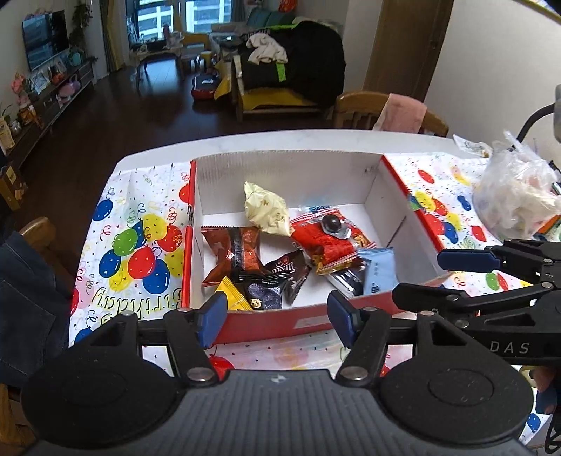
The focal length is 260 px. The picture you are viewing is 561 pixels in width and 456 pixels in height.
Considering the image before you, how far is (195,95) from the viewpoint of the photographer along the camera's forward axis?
7.303ft

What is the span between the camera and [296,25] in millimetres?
1471

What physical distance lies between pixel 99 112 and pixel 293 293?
3.065 meters

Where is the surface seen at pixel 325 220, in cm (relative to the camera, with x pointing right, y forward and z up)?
(6.2, 33.9, 1.8)

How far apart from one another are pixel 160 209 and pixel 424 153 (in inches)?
23.77

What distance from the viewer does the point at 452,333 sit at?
7.1 centimetres

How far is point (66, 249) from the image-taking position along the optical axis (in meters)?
0.436

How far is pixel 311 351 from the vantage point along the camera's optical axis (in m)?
0.284

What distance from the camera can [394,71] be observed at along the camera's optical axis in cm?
193.4

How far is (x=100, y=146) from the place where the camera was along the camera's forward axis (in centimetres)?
175.4

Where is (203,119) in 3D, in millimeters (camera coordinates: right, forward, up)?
(-625, 2019, 965)

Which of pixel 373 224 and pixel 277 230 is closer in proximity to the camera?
pixel 277 230

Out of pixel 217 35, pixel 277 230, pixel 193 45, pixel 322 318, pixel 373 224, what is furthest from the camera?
pixel 193 45

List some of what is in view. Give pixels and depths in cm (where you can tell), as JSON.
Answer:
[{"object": "box", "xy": [309, 165], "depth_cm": 36.4}, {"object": "yellow packet", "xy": [233, 298]}]

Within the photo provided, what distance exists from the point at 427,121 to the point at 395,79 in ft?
5.677

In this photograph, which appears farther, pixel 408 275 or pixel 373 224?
pixel 373 224

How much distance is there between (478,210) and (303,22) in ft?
5.963

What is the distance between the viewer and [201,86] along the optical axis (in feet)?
7.389
